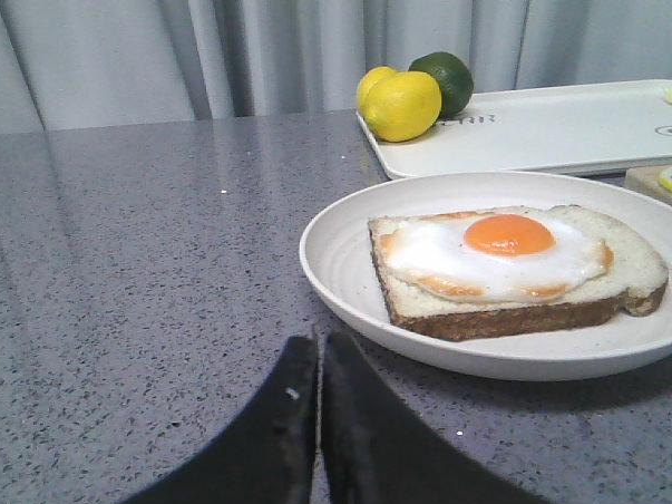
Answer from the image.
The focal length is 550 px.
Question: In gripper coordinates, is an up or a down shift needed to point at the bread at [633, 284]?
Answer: down

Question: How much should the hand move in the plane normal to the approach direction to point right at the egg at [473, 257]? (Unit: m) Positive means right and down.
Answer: [+0.077, +0.025]

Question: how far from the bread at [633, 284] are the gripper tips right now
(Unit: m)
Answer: 0.191

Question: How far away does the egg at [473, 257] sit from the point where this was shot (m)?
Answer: 0.262

